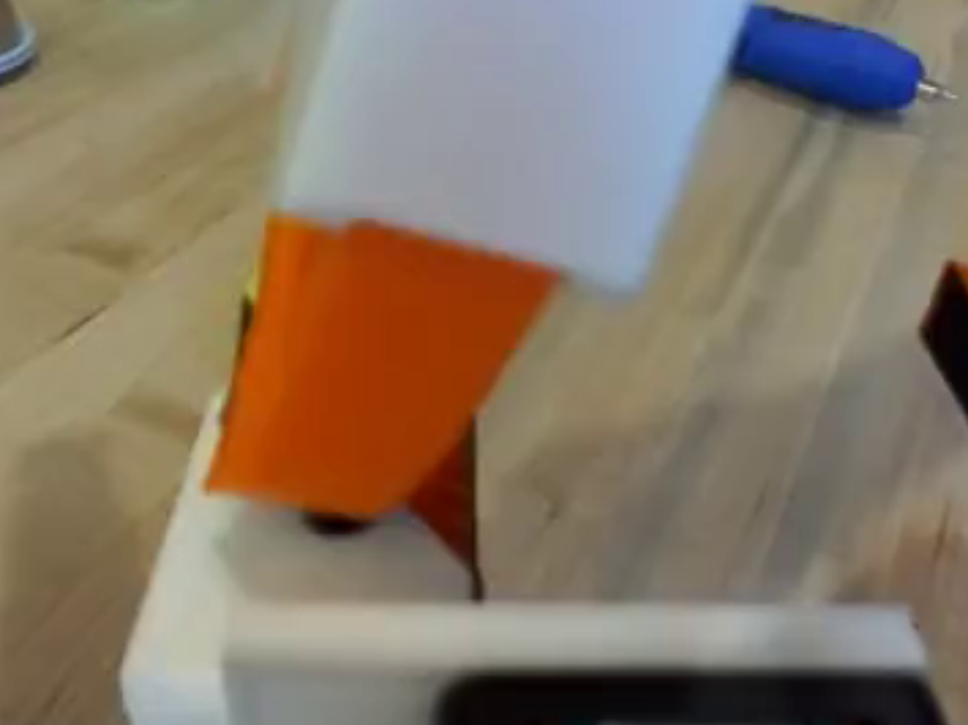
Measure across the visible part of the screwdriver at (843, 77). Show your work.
Physical size ~ 4.6 cm
Endpoints: (836, 105), (856, 29)
Apparent size = sqrt((856 - 836)**2 + (105 - 29)**2) = 79 px
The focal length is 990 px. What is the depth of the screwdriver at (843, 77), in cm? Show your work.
Depth = focal length * physical size / apparent size = 990 * 4.6 / 79 = 57.6 cm
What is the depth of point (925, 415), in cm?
40.6
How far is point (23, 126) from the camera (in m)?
0.532
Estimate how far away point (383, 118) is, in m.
0.088
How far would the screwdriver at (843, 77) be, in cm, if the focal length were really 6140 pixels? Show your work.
Depth = focal length * physical size / apparent size = 6140 * 4.6 / 79 = 357.5 cm
